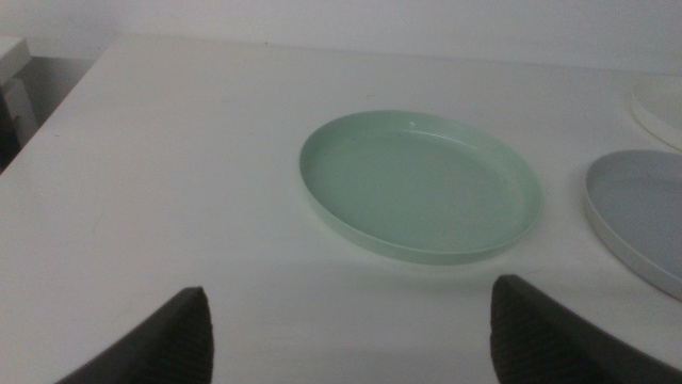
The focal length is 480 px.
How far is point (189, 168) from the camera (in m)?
0.38
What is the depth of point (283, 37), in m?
0.59
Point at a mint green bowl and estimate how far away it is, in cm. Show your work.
Location: (424, 191)
Opposite edges: (299, 157), (537, 217)
Size in the image = sqrt((537 - 299)**2 + (217 - 157)**2) = 245 px
True size ~ 18.2 cm
Distance from the camera = focal length * true size / size in the image = 480 * 18.2 / 245 = 35.7 cm
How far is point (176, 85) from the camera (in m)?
0.49
